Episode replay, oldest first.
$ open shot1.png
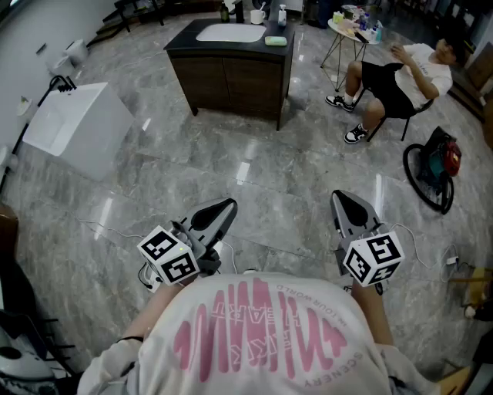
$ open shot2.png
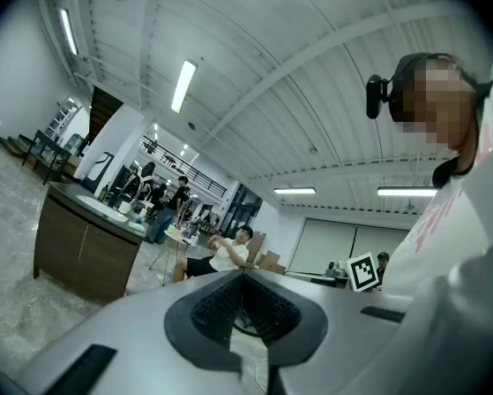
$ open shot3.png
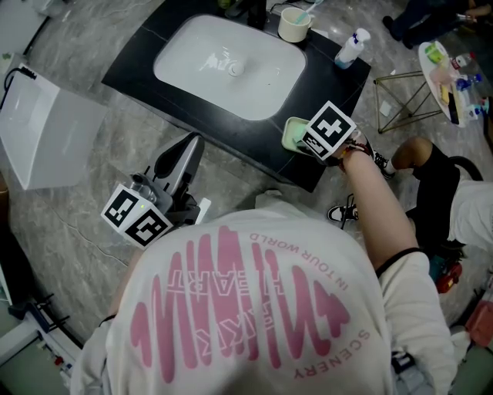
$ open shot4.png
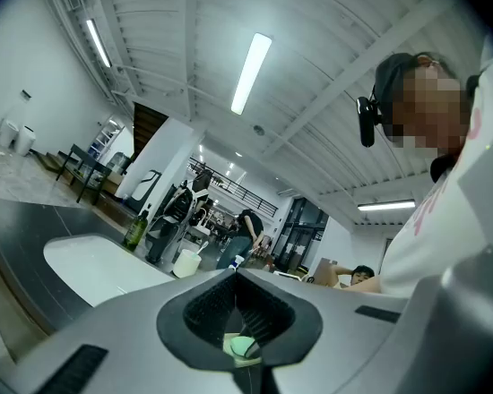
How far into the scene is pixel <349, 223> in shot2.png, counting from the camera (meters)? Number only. 3.4
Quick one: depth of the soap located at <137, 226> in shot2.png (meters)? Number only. 0.8
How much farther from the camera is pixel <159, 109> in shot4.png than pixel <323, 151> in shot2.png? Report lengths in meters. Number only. 0.5
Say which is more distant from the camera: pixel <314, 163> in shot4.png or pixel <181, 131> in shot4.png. pixel <181, 131> in shot4.png
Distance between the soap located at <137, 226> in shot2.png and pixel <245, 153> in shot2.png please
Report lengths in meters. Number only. 2.8
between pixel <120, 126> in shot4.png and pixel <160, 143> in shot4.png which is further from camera pixel <120, 126> in shot4.png
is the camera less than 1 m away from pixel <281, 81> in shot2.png no
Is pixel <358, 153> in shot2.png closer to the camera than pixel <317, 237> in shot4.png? yes
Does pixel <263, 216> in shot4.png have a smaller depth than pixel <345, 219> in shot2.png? no
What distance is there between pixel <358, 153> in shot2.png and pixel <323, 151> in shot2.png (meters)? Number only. 0.6
